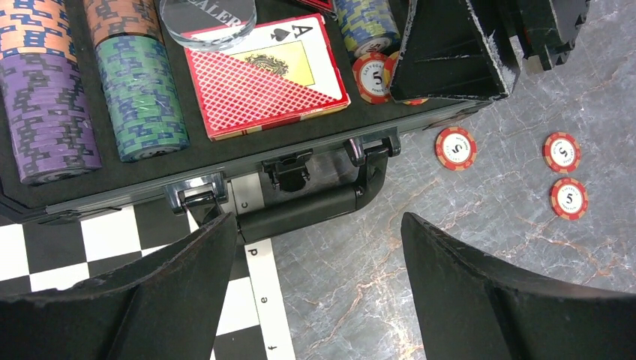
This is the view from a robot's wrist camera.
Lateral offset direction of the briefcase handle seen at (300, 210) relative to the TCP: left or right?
Left.
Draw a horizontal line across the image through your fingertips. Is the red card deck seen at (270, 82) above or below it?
Above.
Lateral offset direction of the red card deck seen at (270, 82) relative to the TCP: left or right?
Left.
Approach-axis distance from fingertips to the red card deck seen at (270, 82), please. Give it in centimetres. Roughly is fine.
10 centimetres.
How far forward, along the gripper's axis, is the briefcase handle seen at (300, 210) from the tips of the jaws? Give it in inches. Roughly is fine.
2 inches.
